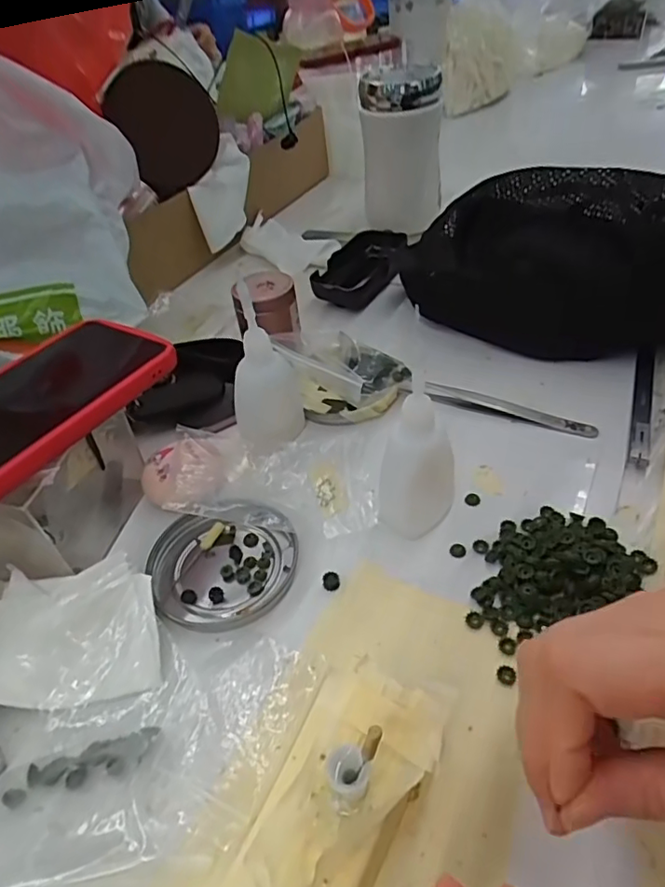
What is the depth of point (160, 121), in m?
0.501
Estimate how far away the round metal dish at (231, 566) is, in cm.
31.0
